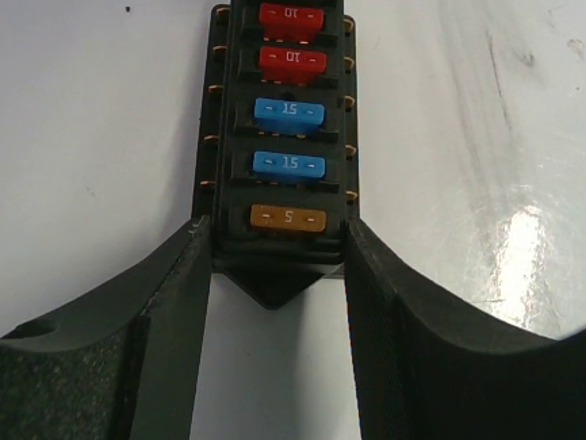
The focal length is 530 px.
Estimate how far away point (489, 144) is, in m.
0.19
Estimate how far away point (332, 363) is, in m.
0.16
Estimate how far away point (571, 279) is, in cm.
17.5
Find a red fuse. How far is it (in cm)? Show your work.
Pixel: (287, 22)
Endpoints: (261, 20), (322, 27)
Apparent span = sqrt((322 - 261)^2 + (27 - 20)^2) = 61 px
True span ≈ 1.8 cm
Distance = focal length * true span / apparent span = 530 * 1.8 / 61 = 15.6 cm
